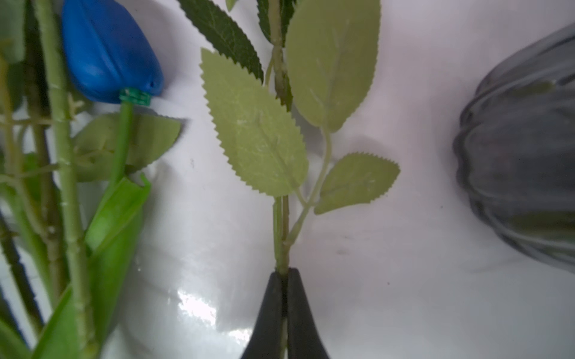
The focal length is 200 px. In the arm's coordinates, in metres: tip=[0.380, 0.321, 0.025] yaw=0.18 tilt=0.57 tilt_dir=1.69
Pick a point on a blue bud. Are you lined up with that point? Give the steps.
Blue bud: at (106, 53)
Spot straight below the gripper: (282, 286)
Offset right in the picture ≈ -0.069 m
Offset up in the picture ≈ 0.090 m
Picture right, in the arm's axes = (cos(yaw), sin(yaw)) = (cos(0.18), sin(0.18)) = (0.984, 0.179)
Picture up, in the arm's axes = (-sin(yaw), cos(yaw)) = (-0.179, 0.984)
Move = offset right × picture right + offset up × picture up = -0.069 × (0.984, 0.179) + 0.090 × (-0.179, 0.984) = (-0.084, 0.076) m
Goal = tip + move = (0.380, 0.321) + (-0.084, 0.076) = (0.296, 0.397) m
Length of the move = √((-0.084)² + 0.076²) = 0.113 m
Lined up (within 0.02 m)? 0.113 ≥ 0.02, so no
